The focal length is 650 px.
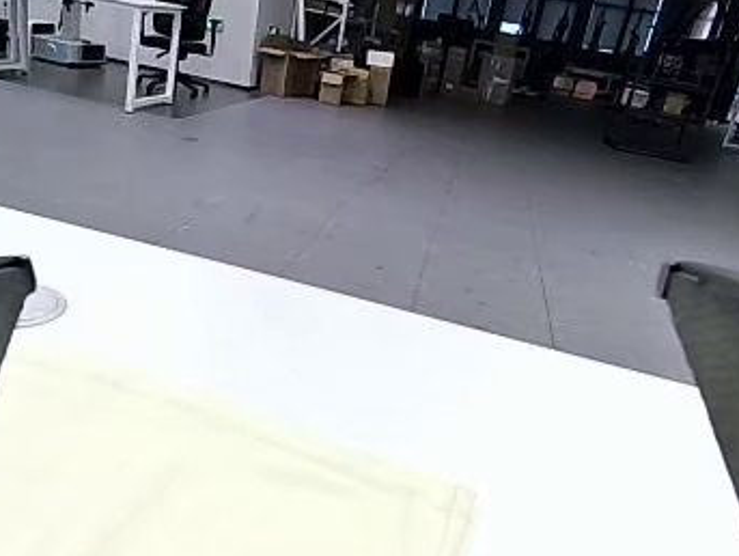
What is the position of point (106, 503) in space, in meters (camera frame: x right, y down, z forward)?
(-0.116, 0.099, 0.292)

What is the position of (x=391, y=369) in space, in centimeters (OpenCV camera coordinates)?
(1.4, 5.9, 42.9)

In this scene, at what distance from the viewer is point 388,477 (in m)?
0.339

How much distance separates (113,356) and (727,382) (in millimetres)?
363

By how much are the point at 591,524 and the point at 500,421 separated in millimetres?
80

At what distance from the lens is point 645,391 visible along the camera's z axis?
461mm

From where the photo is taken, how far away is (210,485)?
1.025ft

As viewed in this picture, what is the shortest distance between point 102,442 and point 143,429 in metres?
0.021

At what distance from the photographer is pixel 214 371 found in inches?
15.50

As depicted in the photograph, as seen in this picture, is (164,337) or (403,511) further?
(164,337)

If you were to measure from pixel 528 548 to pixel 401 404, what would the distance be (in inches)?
4.39

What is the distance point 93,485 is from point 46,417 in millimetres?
57

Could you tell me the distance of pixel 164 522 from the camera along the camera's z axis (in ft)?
0.945

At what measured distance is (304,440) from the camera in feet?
1.158

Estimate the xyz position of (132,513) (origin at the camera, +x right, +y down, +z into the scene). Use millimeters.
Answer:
(-103, 102, 290)

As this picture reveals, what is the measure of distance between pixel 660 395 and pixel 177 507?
327 millimetres

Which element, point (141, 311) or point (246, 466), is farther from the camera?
point (141, 311)

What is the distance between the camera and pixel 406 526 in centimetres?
31.1

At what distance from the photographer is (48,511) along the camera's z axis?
0.283 m

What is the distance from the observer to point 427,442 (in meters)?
0.370
